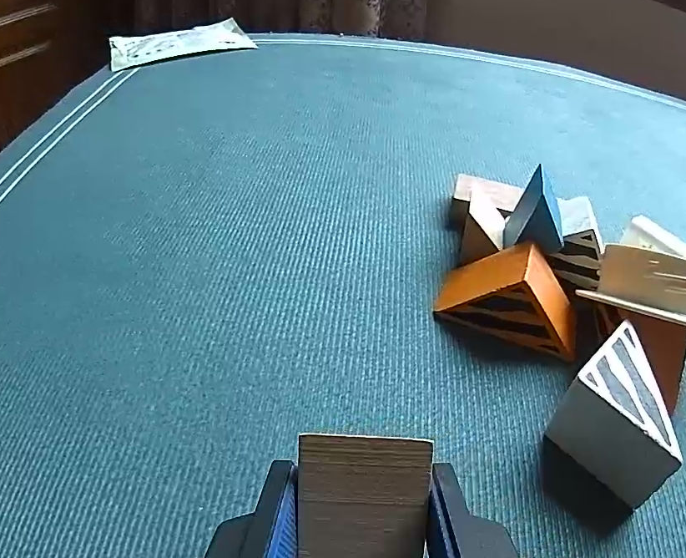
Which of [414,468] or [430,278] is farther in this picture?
[430,278]

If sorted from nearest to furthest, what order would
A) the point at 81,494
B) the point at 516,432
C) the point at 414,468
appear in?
1. the point at 414,468
2. the point at 81,494
3. the point at 516,432

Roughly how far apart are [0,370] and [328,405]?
0.124 m

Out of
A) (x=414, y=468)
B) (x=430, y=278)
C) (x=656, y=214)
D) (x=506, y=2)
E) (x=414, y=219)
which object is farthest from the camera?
(x=506, y=2)

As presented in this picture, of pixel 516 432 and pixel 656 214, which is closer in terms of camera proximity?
pixel 516 432

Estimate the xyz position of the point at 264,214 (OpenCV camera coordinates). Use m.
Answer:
(-0.037, -0.031, 0.242)

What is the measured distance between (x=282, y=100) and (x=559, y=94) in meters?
0.266

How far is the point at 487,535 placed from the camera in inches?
3.31

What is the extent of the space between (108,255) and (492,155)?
0.761 ft

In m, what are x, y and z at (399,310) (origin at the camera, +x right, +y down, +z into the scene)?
(0.021, 0.012, 0.195)

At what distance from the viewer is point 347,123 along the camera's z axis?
1.092 ft

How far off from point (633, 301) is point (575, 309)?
0.035 metres

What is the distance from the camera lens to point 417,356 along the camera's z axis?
17.7 centimetres

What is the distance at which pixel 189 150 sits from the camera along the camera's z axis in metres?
0.294

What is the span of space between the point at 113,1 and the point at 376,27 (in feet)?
1.971

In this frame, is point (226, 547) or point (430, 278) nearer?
point (226, 547)

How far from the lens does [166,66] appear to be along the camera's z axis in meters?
0.432

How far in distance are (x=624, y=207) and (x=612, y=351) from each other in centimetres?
17.7

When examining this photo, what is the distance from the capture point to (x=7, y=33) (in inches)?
31.93

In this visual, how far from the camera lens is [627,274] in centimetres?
16.5

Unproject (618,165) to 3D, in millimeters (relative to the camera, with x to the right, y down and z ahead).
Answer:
(198, -87, 329)

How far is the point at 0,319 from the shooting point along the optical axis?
17.9 centimetres

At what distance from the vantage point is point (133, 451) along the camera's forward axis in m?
0.140
